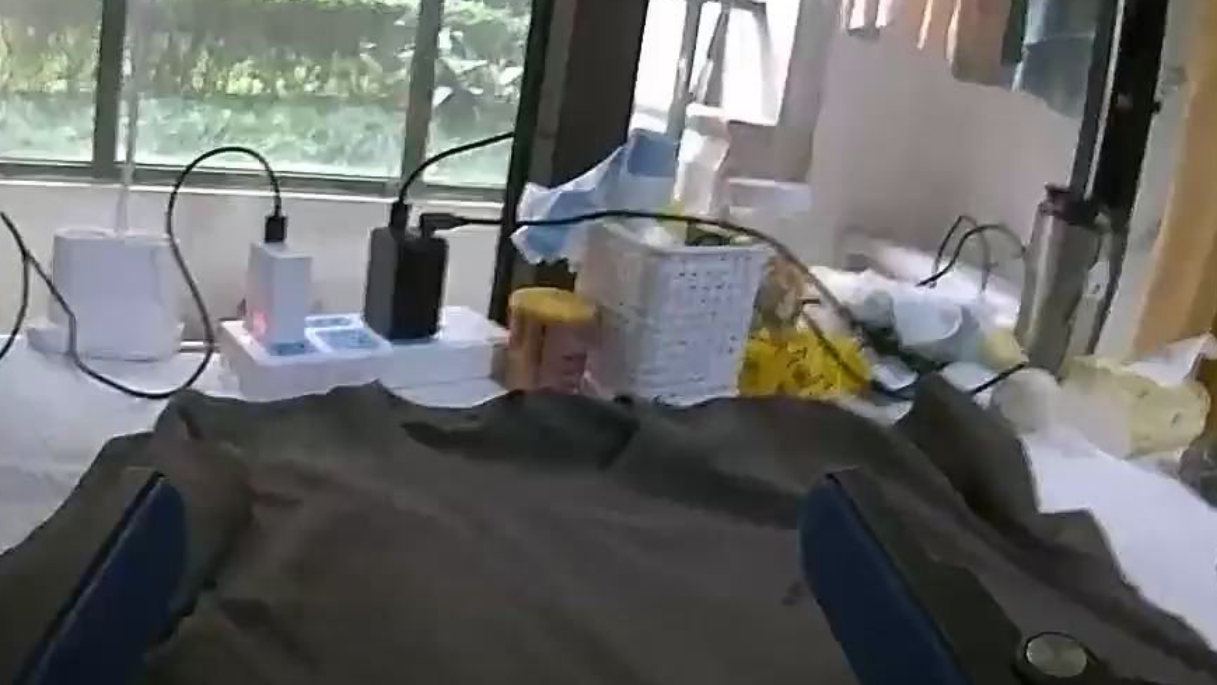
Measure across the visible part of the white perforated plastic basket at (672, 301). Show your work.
True size: about 10.4 cm
Edge pixels: (595, 306), (749, 328)
Apparent size = sqrt((749 - 595)^2 + (328 - 306)^2) = 156 px
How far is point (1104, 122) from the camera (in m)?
0.916
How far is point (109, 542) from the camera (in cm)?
8.2
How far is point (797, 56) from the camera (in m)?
2.190
